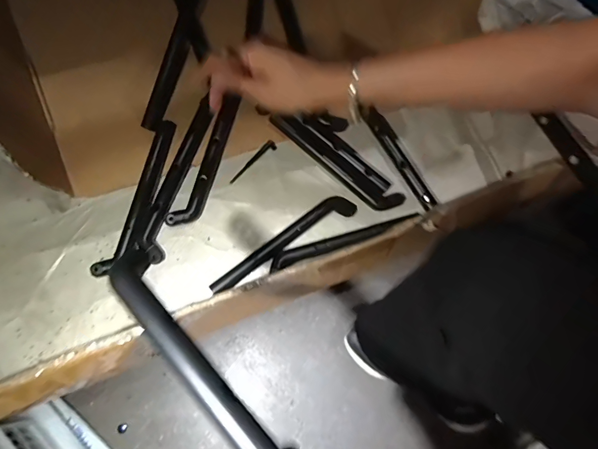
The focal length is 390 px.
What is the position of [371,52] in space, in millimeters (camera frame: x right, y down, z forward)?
(121, -289, 663)

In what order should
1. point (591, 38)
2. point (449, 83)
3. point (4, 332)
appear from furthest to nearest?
1. point (4, 332)
2. point (449, 83)
3. point (591, 38)

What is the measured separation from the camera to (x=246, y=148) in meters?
0.643

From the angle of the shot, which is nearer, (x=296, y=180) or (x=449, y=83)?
(x=449, y=83)

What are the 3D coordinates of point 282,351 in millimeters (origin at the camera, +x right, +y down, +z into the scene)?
(-29, 226, 702)

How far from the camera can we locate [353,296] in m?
0.732

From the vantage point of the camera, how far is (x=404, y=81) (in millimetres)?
342

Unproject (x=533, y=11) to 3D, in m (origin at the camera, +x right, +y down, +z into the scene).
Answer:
(0.327, -0.297, 0.550)

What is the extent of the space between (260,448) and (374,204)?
0.440 metres

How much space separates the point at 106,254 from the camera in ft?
1.916

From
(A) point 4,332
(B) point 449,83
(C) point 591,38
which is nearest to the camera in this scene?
(C) point 591,38

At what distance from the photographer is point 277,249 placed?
1.938 feet

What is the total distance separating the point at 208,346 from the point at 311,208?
32.2 cm

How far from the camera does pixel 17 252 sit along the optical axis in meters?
0.572

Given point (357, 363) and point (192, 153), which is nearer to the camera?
point (192, 153)

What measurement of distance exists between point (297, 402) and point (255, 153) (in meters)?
0.426

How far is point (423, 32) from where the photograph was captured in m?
0.626

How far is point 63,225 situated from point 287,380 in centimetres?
44.1

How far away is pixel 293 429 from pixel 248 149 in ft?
1.550

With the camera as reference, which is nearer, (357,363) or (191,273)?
(191,273)

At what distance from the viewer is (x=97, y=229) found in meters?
0.580

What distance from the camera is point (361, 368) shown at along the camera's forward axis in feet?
2.243

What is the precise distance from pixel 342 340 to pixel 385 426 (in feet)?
0.508
